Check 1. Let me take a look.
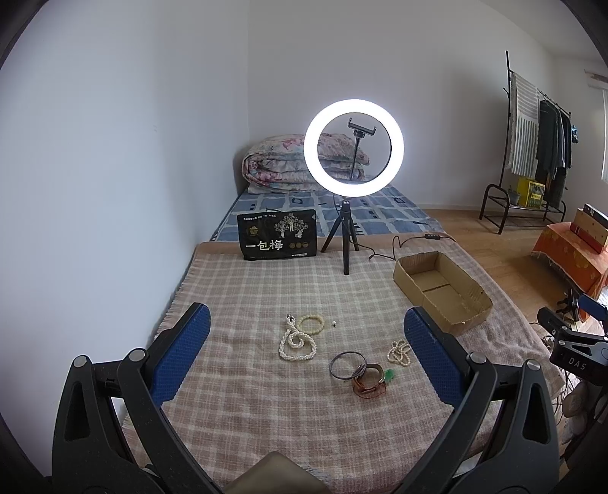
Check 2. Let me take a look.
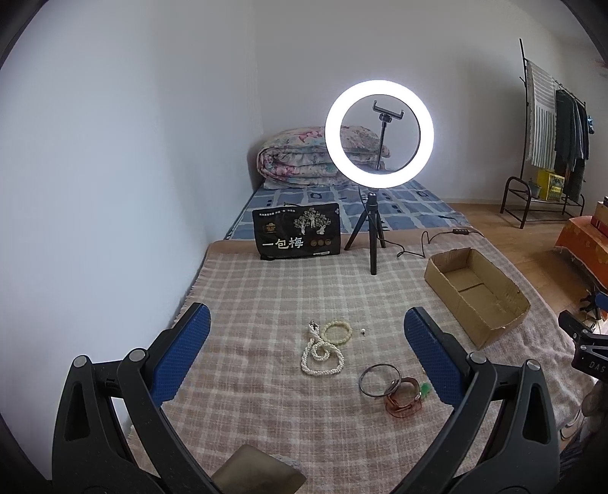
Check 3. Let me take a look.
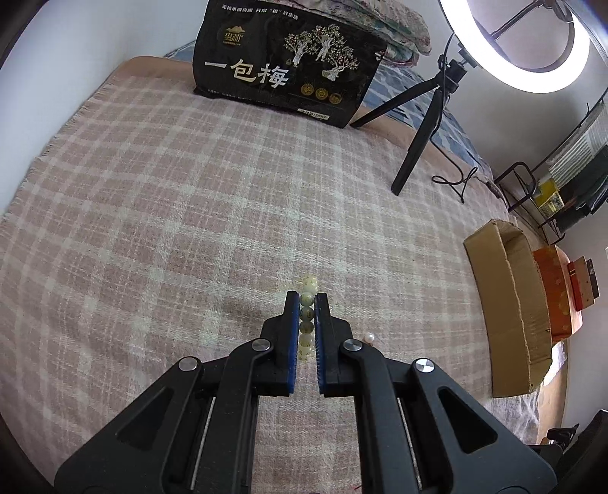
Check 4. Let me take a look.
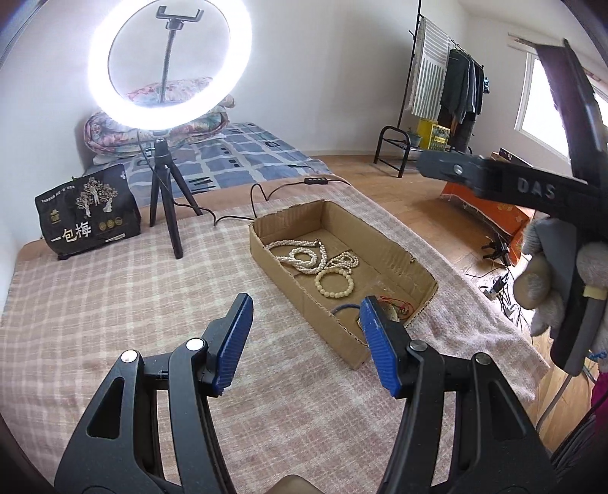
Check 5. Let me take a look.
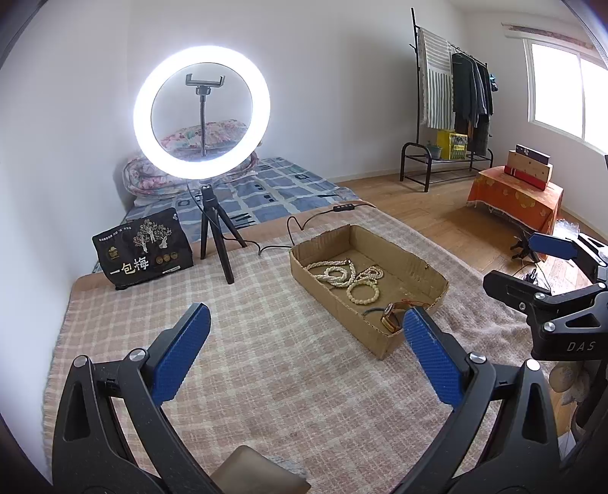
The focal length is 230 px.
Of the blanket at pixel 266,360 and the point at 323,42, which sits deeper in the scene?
point at 323,42

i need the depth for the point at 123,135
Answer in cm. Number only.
96.4

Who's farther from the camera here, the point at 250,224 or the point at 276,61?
point at 276,61

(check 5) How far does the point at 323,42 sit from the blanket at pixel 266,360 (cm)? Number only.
202.1

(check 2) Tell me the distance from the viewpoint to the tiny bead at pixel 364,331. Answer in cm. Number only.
42.2

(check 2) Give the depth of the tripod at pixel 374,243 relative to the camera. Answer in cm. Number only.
58.7

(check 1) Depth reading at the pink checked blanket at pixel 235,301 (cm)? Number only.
55.4

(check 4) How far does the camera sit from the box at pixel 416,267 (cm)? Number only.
32.3

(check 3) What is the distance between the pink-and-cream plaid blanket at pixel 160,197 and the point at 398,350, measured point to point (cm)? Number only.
25.0

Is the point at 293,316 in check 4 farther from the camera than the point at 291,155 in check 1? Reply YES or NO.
NO.

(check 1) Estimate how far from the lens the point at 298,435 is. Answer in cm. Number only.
27.7

